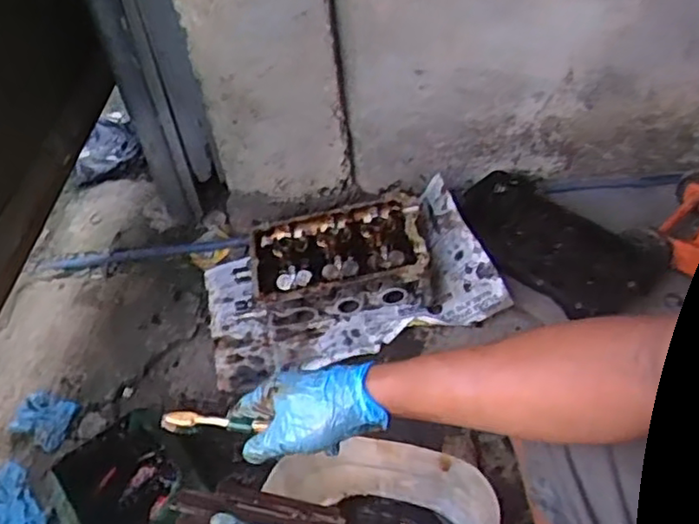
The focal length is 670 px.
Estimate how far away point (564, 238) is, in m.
1.172
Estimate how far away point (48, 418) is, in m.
1.141
